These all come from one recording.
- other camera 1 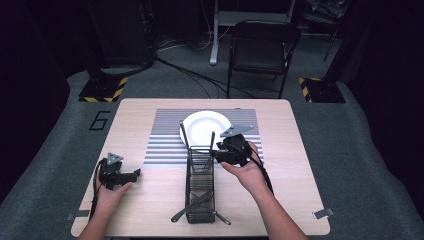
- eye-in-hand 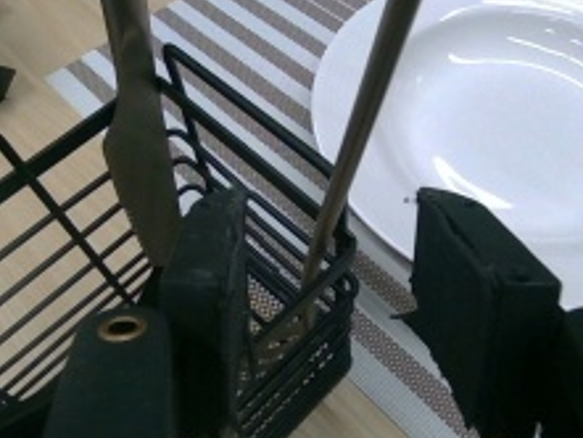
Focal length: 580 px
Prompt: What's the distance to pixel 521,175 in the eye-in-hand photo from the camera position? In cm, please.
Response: 28.5 cm

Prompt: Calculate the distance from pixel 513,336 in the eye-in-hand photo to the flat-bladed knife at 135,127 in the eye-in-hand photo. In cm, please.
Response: 12.2 cm

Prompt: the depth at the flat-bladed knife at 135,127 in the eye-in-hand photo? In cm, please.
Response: 16.3 cm

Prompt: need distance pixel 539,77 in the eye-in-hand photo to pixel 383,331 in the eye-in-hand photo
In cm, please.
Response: 17.0 cm

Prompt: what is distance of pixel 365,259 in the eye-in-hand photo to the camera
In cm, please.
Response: 27.3 cm

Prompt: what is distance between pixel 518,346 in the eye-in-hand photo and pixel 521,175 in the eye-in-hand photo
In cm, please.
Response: 23.0 cm

